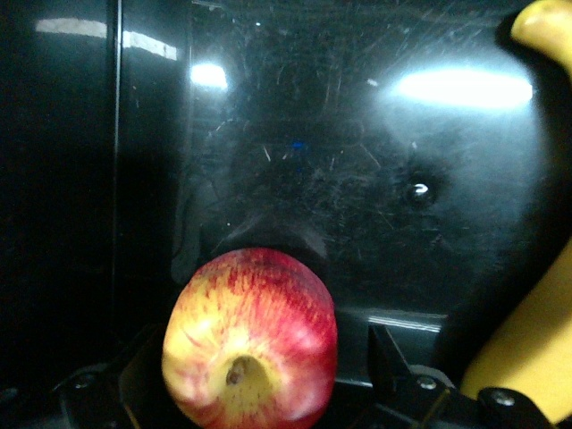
From the lens, the banana at pixel (526, 340) is about 15.1 centimetres away.
The vector from the point at (153, 215) to the point at (159, 294) has a length of 4.3 centimetres.
Going straight from the point at (362, 14) to the bin at pixel (357, 179) covers 7.1 centimetres.
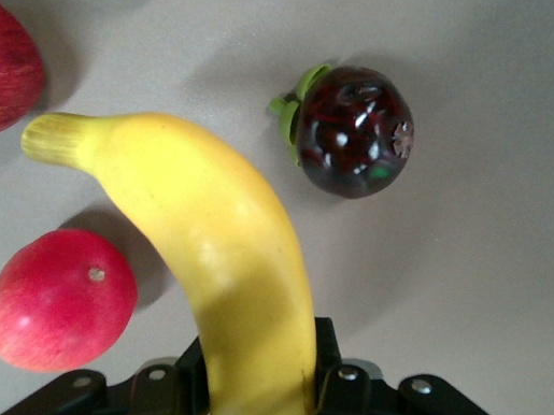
From the lens, the point at (222, 94) is about 23.0 centimetres away.
The vector from the point at (242, 11) to the banana at pixel (207, 237) has a length of 14.8 centimetres.
Going straight from the point at (524, 327) to the point at (531, 228) covers 7.1 centimetres.
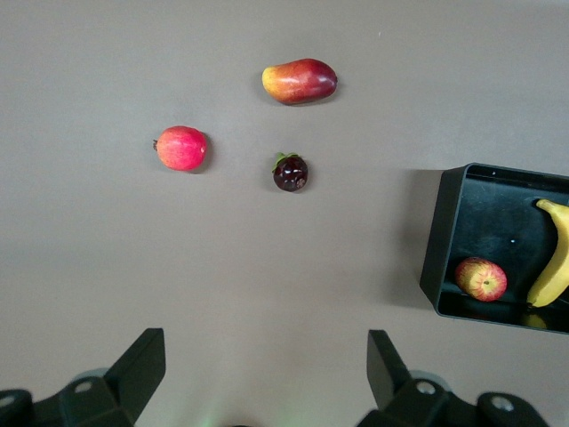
From the lens, the box at pixel (452, 232) is about 52.0 centimetres away.
The vector from the table at pixel (266, 365) to the point at (324, 386) has a length of 12.1 centimetres.
Going straight from the box at pixel (452, 232) to the point at (509, 188) covers 18.6 centimetres.
